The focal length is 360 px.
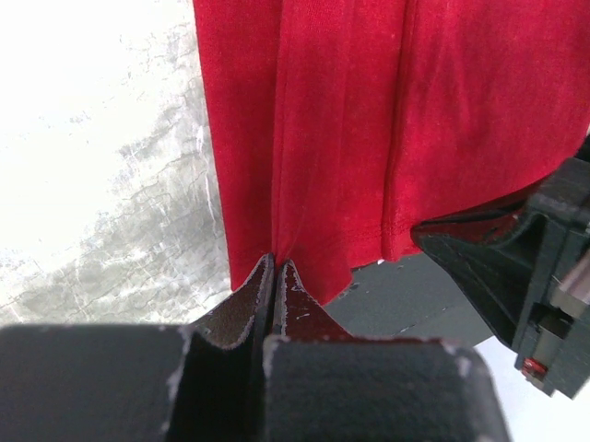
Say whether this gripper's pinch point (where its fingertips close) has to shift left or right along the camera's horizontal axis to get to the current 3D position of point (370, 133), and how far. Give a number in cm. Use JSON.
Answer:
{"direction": "right", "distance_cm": 4.6}

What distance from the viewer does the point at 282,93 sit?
0.158 m

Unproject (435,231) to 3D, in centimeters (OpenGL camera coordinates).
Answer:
(7.3, -0.4, -18.5)

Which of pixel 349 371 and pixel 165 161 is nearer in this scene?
pixel 349 371

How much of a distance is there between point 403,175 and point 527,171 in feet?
0.323

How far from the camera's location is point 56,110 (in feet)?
0.475

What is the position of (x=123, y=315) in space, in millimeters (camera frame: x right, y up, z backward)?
(-88, -48, -185)

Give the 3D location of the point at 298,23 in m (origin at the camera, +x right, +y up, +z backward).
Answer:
(0.002, 0.085, -0.152)

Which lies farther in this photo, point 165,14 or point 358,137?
point 358,137

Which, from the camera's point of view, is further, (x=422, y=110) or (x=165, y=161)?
(x=422, y=110)

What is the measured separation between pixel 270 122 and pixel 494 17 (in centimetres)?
13.7

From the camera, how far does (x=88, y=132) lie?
5.96 inches

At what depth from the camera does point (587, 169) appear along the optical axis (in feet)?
0.319

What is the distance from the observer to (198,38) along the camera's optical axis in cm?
14.9

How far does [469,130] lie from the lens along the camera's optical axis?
8.24 inches

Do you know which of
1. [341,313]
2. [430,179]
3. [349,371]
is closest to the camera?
[349,371]

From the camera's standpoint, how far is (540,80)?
216mm

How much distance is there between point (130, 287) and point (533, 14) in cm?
26.4

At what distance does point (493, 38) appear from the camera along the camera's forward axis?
0.642 ft

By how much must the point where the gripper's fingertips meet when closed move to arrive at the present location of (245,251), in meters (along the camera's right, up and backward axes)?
(-0.019, 0.003, -0.038)

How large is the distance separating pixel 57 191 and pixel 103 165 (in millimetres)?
22

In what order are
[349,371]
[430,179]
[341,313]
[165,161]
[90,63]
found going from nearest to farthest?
1. [349,371]
2. [90,63]
3. [165,161]
4. [430,179]
5. [341,313]

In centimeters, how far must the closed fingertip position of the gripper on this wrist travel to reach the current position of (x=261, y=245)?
4.2

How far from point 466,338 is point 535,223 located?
0.670 feet

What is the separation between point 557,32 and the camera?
0.684ft

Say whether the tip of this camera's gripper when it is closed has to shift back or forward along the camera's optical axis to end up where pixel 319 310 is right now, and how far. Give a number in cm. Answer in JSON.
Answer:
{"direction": "back", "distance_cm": 5.9}
